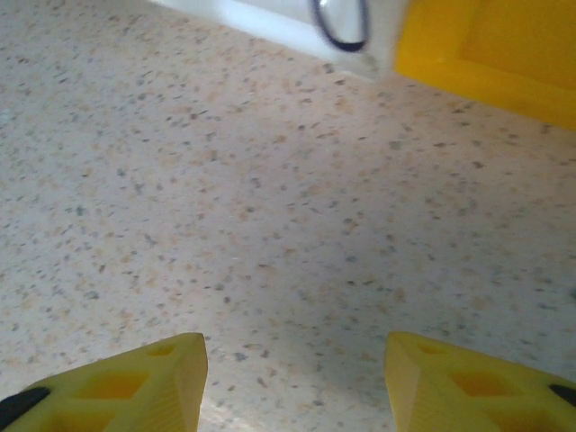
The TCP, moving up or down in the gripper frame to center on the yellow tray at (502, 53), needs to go 7.1 centimeters up.
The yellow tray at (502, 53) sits 8.8 centimeters from the gripper's fingertips.
